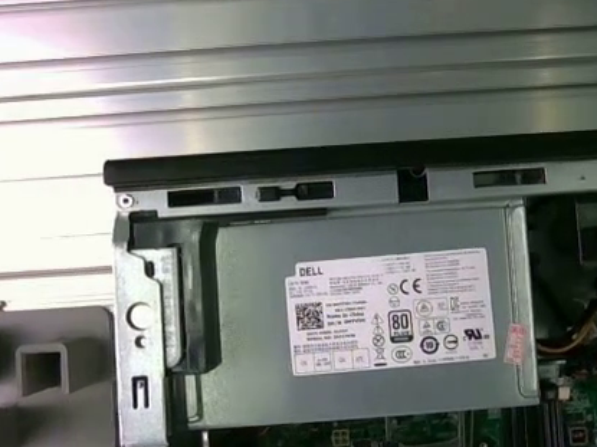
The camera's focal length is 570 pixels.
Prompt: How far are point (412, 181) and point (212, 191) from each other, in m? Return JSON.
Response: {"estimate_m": 0.073}

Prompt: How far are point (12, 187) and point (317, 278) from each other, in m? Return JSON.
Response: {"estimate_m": 0.270}

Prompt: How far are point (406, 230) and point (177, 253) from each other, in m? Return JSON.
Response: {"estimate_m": 0.085}

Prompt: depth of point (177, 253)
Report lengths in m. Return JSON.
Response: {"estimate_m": 0.207}

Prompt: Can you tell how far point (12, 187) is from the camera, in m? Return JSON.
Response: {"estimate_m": 0.393}

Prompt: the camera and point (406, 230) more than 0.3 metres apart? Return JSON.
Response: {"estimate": false}

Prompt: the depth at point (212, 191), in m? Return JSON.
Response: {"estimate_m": 0.212}

